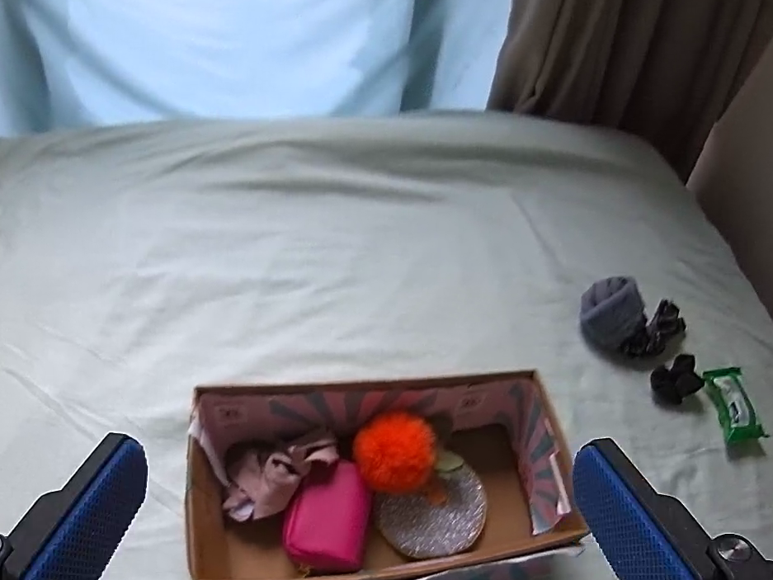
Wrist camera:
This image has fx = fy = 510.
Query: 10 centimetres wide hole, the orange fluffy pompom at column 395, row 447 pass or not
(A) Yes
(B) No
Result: (A) Yes
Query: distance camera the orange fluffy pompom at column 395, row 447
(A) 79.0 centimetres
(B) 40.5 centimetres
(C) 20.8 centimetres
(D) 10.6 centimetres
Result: (B) 40.5 centimetres
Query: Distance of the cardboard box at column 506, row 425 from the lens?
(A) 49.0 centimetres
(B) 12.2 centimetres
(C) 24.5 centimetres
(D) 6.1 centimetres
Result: (A) 49.0 centimetres
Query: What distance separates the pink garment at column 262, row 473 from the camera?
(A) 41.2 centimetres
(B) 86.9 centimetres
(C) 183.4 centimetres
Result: (A) 41.2 centimetres
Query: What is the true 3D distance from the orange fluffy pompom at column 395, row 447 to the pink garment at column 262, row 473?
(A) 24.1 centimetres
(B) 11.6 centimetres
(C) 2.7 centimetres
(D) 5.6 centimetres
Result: (B) 11.6 centimetres
